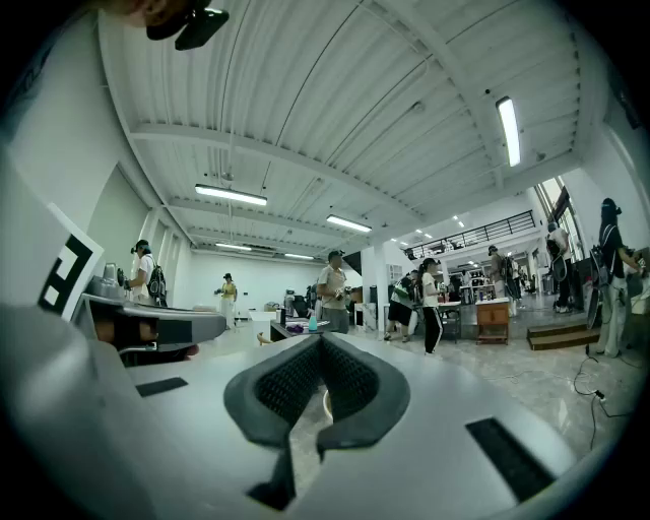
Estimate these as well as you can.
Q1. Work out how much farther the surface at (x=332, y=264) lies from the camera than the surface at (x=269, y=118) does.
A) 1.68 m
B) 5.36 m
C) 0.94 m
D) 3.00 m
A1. C)

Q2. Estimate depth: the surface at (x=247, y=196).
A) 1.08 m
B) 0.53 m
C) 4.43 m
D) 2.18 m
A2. D)

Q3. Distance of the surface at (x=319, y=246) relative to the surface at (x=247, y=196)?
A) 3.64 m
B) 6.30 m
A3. A)

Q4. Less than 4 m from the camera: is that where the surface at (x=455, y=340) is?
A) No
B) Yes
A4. B)

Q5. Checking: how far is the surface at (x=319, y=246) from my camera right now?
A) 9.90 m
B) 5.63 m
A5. B)

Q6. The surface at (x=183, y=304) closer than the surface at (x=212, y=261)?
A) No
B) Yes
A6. B)

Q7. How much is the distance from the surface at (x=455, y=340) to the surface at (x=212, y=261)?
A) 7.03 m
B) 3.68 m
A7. A)

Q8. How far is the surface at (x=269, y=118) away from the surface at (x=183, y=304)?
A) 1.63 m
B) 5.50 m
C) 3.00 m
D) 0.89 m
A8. B)

